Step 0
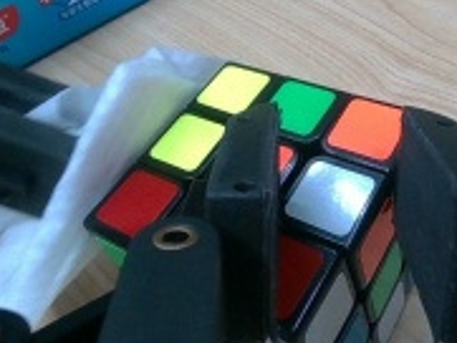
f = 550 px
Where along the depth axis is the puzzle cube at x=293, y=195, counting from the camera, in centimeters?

9.2 cm

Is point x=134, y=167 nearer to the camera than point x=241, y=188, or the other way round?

Point x=241, y=188

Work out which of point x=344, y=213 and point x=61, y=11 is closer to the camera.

Point x=344, y=213

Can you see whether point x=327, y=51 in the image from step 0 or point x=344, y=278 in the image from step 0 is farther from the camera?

Point x=327, y=51 in the image from step 0

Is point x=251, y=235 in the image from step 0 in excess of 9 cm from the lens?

No

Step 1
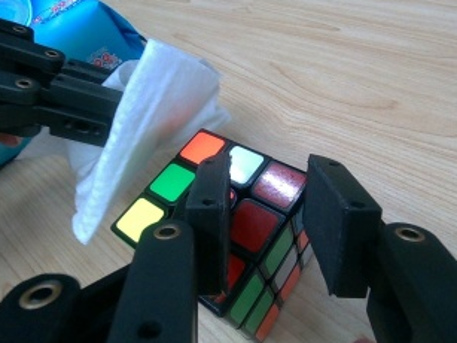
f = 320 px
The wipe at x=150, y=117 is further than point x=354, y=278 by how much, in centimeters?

4.5 cm

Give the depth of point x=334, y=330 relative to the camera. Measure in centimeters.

13.2 cm

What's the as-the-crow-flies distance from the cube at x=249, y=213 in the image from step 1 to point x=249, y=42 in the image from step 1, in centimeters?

21.7 cm

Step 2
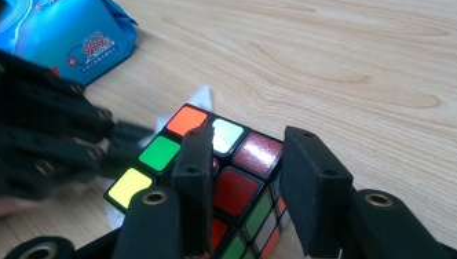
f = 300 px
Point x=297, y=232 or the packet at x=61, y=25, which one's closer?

Point x=297, y=232

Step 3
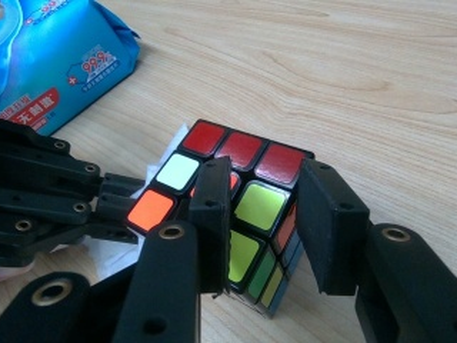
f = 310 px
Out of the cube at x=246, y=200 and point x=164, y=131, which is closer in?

The cube at x=246, y=200

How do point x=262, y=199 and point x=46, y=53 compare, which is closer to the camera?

Point x=262, y=199

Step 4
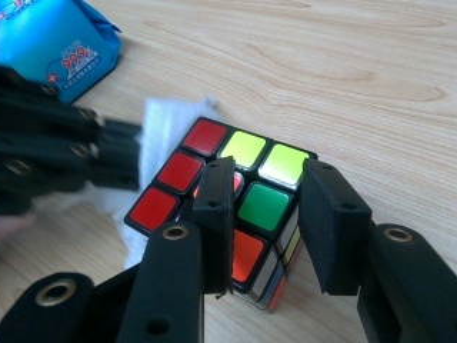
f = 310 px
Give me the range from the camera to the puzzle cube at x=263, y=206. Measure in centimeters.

9.2 cm

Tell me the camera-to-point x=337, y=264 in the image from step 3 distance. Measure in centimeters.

7.6 cm

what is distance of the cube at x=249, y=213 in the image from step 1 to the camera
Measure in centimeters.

9.3 cm

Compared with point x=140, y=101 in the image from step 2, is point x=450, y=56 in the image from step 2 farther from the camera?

No

